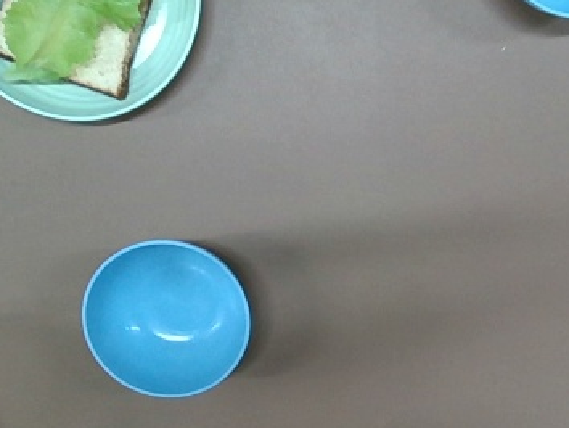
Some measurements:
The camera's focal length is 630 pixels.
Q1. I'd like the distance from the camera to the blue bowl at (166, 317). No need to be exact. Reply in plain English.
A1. The estimated depth of the blue bowl at (166, 317) from the camera is 22 in.

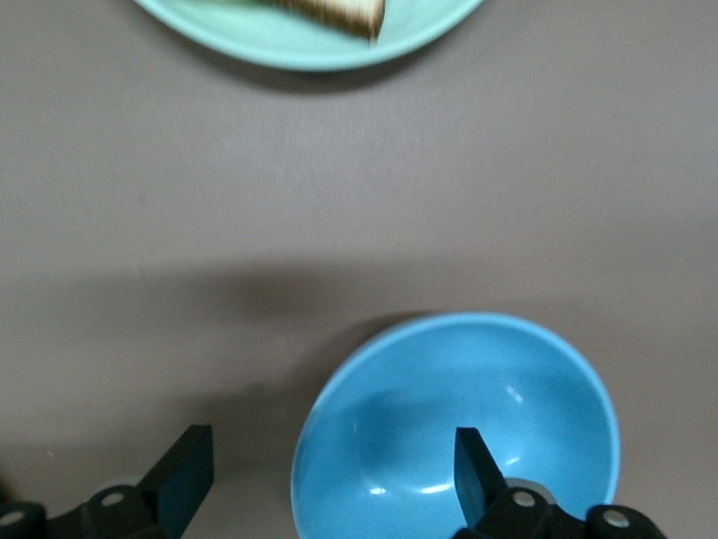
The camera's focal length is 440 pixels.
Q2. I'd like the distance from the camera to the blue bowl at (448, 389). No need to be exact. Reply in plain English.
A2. The estimated depth of the blue bowl at (448, 389) from the camera is 8 in.

